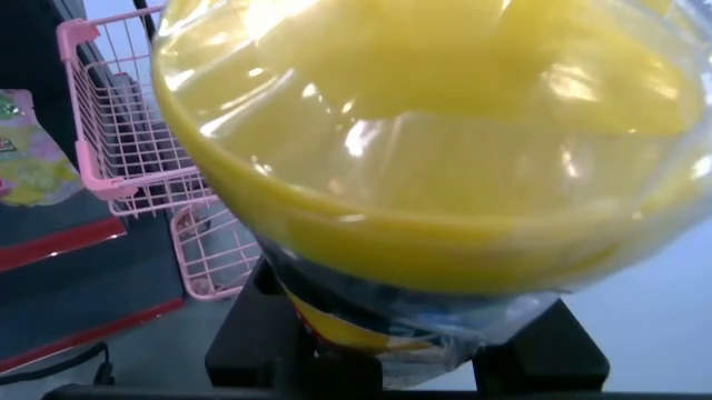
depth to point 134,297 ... 96.4 centimeters
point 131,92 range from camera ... 69.8 centimeters
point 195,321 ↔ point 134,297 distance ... 16.7 centimeters
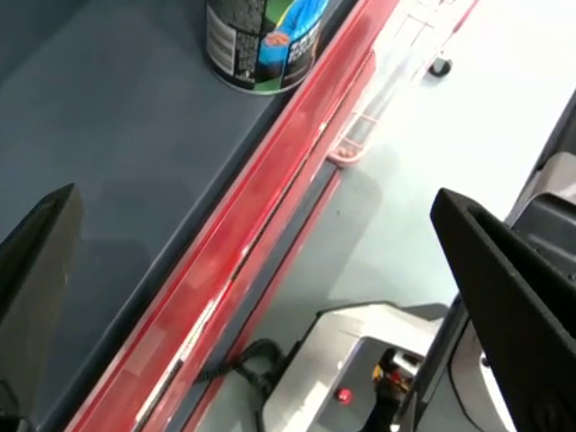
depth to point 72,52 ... 26.5 centimeters
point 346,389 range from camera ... 96.2 centimeters
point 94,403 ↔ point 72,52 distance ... 20.3 centimeters
